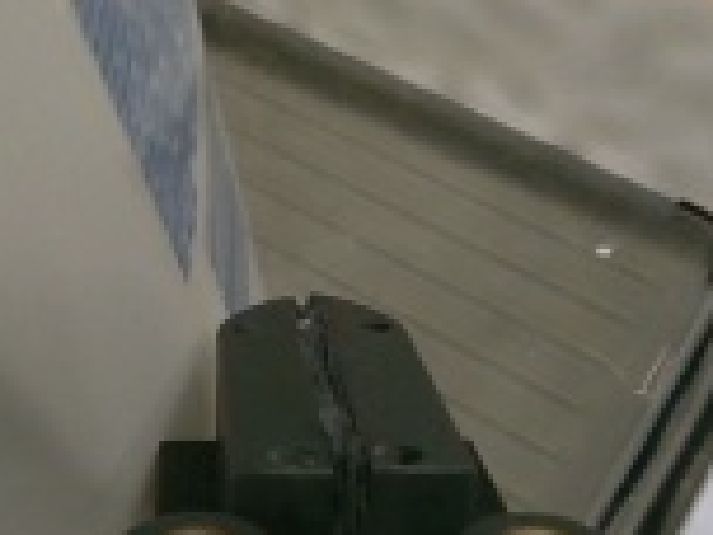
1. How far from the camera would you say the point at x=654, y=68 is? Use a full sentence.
Along the camera's viewing axis, the point at x=654, y=68 is 186 mm out.
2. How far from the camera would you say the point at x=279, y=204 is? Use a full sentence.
Along the camera's viewing axis, the point at x=279, y=204 is 205 mm out.
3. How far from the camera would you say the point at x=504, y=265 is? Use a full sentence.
Along the camera's viewing axis, the point at x=504, y=265 is 198 mm out.
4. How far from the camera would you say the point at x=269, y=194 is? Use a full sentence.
Along the camera's viewing axis, the point at x=269, y=194 is 206 mm out.
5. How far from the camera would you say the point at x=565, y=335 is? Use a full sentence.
Along the camera's viewing axis, the point at x=565, y=335 is 191 mm out.
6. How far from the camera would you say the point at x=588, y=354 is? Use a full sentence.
Along the camera's viewing axis, the point at x=588, y=354 is 189 mm out.
